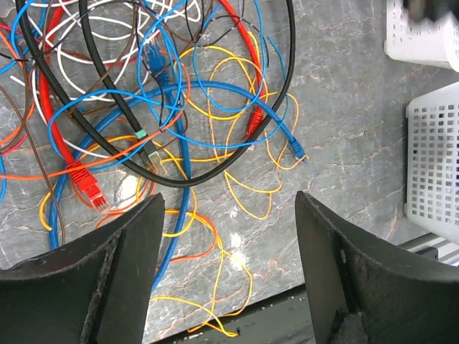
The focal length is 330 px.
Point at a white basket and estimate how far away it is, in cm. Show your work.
Location: (440, 115)
Opposite edges: (451, 85), (451, 240)
Size in pixels = 240 - 85 = 155 px
Physical size ≈ 21.2 cm
Distance = focal length × physical size / size in pixels = 330 × 21.2 / 155 = 45.1 cm
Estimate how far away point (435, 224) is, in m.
0.470
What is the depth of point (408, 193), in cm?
51.6
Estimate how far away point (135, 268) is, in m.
0.106
